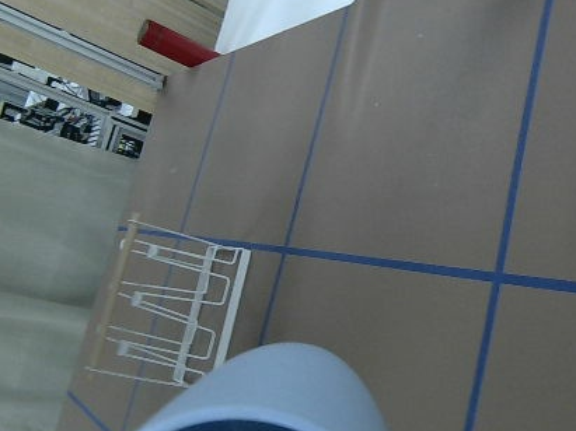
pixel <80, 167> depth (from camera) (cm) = 213
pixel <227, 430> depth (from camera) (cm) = 22
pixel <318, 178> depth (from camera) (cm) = 93
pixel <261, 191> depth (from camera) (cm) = 107
